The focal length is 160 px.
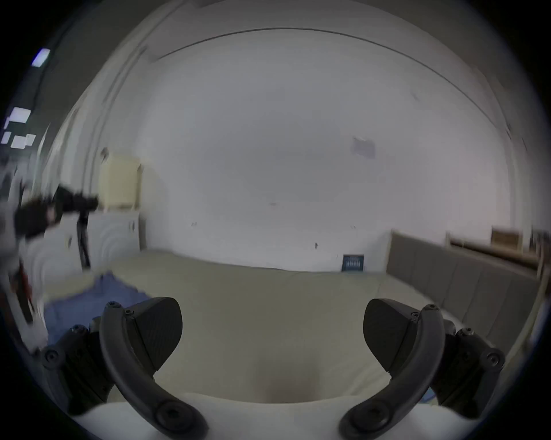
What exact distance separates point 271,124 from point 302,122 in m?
0.241

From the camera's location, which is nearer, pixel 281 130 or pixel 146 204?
pixel 281 130

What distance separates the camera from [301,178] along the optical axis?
1.137 metres

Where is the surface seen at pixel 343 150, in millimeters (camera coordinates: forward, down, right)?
(1092, -528, 514)

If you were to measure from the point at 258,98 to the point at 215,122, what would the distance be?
1.366ft

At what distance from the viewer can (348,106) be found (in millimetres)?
1056

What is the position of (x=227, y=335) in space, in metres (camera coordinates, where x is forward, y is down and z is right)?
(0.454, 0.397, -0.167)

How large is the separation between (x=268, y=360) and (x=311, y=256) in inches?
34.16

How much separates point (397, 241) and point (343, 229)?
1.390 ft

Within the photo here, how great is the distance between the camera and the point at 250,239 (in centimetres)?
119.6

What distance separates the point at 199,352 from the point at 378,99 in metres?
2.012

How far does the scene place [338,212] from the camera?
1.128 metres

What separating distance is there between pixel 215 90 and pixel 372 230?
184.4 centimetres

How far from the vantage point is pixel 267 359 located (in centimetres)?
36.2

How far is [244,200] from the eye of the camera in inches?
46.63

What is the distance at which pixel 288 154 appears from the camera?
44.64 inches

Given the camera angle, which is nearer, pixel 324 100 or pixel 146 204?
pixel 324 100

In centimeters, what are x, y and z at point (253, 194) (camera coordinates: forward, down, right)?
(117.6, -18.9, -16.3)

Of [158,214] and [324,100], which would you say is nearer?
[324,100]

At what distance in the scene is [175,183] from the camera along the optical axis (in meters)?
1.237

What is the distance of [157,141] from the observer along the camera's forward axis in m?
1.232
